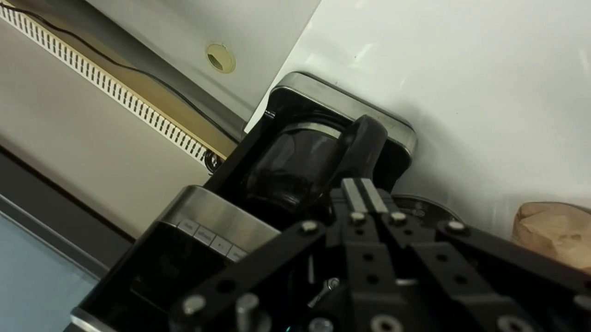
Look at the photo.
> I'm trying to tell which is farther from the camera, the black handle at (364, 139) or the spot at pixel (189, 160).
the spot at pixel (189, 160)
> I'm trying to tell which is farther from the camera, the spot at pixel (24, 216) or the spot at pixel (365, 46).
the spot at pixel (24, 216)
> I'm trying to tell which is farther from the camera, the spot at pixel (224, 122) or the spot at pixel (455, 99).
the spot at pixel (224, 122)
> Work out how far the spot at pixel (113, 84) is from the camera's viewpoint. No need to be exact.
681mm
